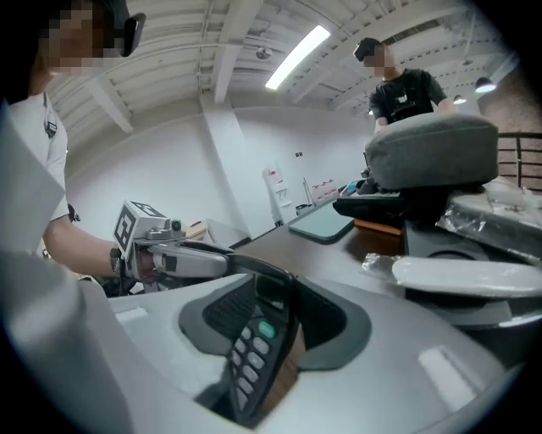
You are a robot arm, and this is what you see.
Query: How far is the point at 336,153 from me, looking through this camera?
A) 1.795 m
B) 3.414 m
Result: B
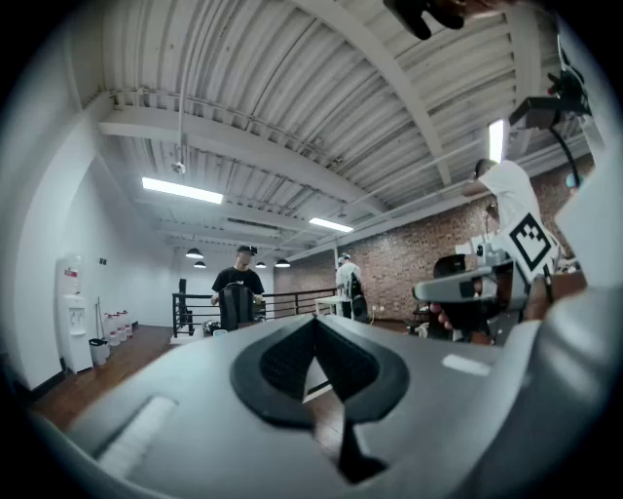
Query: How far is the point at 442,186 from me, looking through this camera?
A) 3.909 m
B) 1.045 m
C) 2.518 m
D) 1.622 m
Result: C
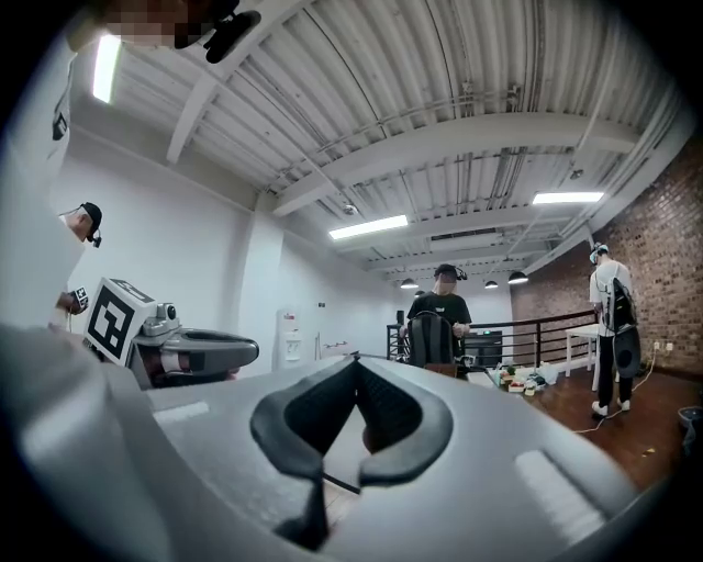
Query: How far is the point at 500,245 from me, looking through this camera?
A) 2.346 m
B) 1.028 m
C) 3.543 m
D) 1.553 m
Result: C
